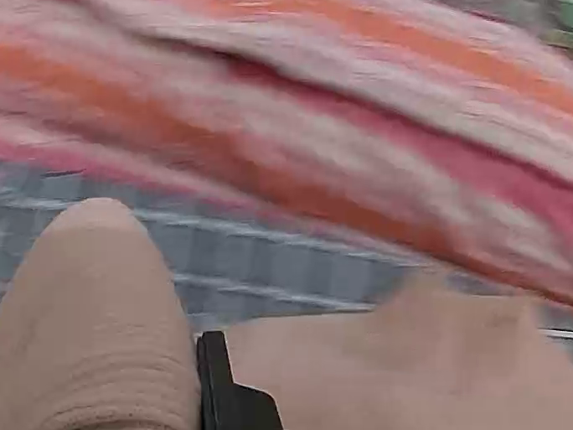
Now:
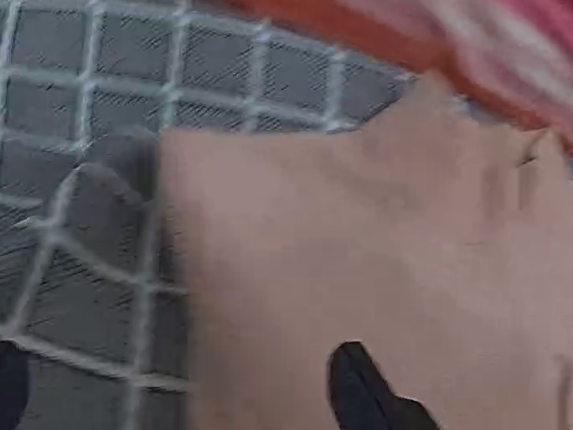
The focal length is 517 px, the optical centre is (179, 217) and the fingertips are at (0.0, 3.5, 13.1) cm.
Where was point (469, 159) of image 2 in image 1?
[453, 325]
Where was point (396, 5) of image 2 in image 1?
[402, 200]
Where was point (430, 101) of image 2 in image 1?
[420, 285]
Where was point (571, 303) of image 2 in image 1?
out of view
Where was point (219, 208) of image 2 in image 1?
[245, 375]
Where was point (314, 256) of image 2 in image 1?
[320, 407]
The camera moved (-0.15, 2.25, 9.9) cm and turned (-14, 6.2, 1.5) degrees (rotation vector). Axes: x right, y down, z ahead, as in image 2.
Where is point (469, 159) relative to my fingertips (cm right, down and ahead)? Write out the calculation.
In image 1: (453, 325)
Lens distortion: large, but it has little effect on this depth
Corrected for the turn = (453, 325) rotated by (14, -6.2, -1.5) degrees = (382, 189)
Shift in x = 382 - 469 = -87 px
Pixels from centre = 382 - 179 = 203 px
Depth = (focal length * move right - pixels from centre * move ahead) / shift = (517 * (-0.15) - 203 * 9.9) / (-87) = (-77.55 - 2009.7) / (-87) = -2087.25 / (-87) = 24.0 cm
Right of the camera ≈ 15.2 cm
Down from the camera ≈ -3.0 cm
Offset = (right, down, depth) - fingertips = (15.2, -3.0, 24.0) - (0.0, 3.5, 13.1) = (15.2, -6.5, 10.9) cm
Between the fingers? no
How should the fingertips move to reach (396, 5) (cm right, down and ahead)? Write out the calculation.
In image 1: (402, 200)
Lens distortion: too large to triangulate
Depth ≈ 27.9 cm
Right of the camera ≈ 13.3 cm
Down from the camera ≈ -13.0 cm
Offset = (right, down, depth) - fingertips = (13.3, -13.0, 27.9) - (0.0, 3.5, 13.1) = (13.3, -16.5, 14.8) cm
Between the fingers? no
